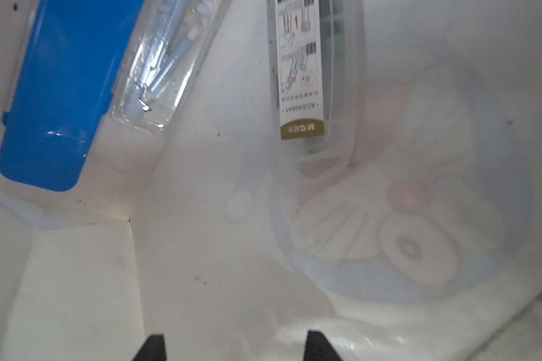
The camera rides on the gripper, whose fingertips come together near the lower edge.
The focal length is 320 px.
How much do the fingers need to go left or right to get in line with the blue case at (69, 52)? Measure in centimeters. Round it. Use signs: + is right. -11
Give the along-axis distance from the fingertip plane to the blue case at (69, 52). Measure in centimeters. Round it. 17
